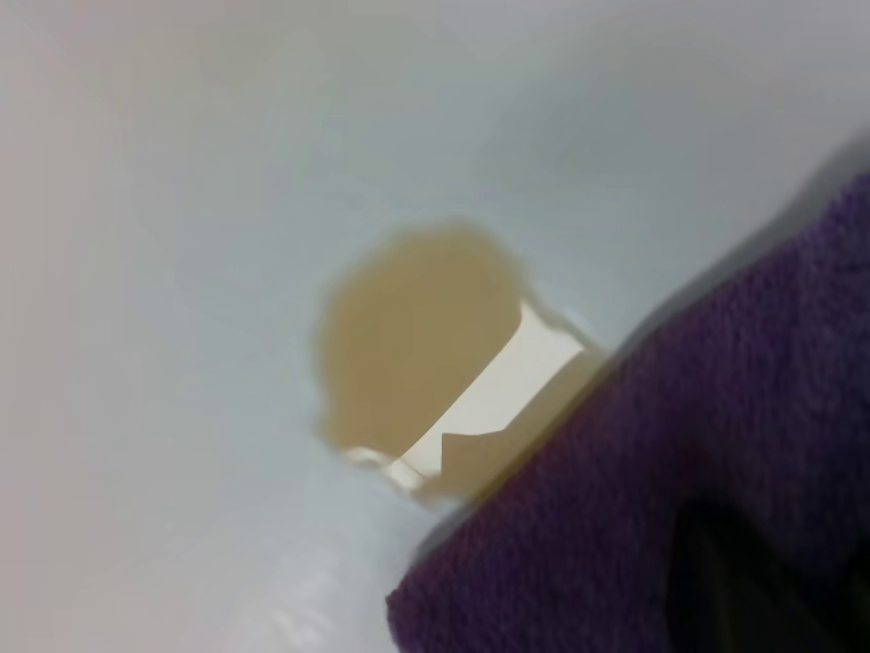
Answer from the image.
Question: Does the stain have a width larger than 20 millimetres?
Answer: Yes

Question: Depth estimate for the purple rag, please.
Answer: Approx. 124 millimetres

